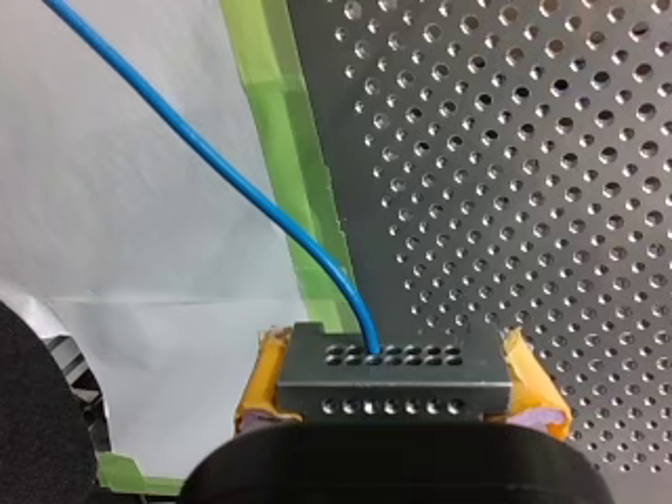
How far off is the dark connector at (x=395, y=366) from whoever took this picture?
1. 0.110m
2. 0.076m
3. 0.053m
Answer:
1
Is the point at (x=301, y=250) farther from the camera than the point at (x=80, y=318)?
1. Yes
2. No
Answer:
2
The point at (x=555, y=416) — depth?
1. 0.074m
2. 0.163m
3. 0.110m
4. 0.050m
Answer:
3
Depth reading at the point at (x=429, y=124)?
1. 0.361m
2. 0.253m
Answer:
1
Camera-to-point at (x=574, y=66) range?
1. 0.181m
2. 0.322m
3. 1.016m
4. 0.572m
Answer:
2
